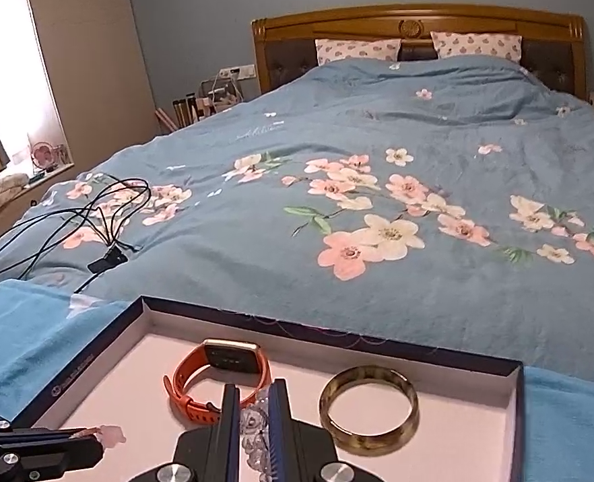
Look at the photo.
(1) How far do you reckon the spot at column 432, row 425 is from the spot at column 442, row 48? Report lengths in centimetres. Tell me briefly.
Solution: Roughly 193 centimetres.
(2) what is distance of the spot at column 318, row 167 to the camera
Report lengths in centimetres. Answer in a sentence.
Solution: Its depth is about 76 centimetres.
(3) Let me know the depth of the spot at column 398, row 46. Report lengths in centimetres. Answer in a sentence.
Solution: It's about 186 centimetres away.
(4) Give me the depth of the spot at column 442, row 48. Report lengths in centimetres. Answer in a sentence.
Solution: The spot at column 442, row 48 sits about 173 centimetres away.
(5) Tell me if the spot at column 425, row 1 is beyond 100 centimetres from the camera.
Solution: yes
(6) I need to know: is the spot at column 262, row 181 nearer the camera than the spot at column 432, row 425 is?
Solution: no
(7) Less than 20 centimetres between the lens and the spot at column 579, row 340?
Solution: no
